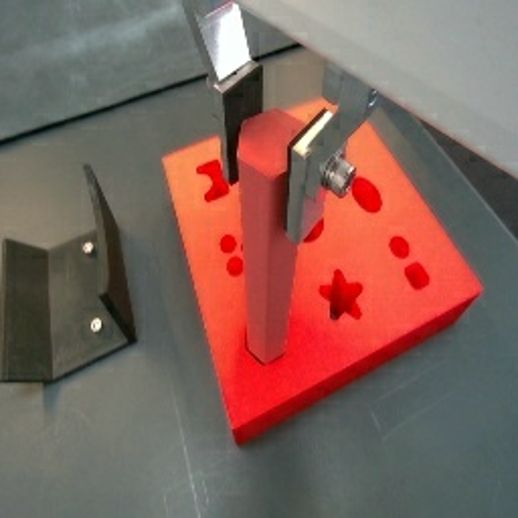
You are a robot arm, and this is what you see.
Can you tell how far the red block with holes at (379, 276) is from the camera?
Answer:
Approximately 27.6 centimeters.
